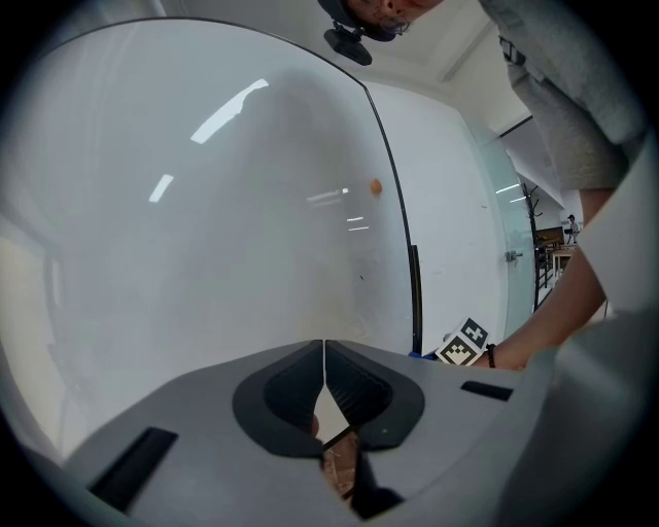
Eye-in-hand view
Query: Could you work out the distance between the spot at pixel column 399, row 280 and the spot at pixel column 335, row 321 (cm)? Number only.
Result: 19
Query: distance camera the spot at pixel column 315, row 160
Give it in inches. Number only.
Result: 8
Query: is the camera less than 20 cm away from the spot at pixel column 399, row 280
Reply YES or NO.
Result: NO.
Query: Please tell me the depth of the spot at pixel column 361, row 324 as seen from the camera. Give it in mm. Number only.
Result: 237
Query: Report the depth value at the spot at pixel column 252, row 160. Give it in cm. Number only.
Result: 14
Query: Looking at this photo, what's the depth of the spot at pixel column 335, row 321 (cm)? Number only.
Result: 20
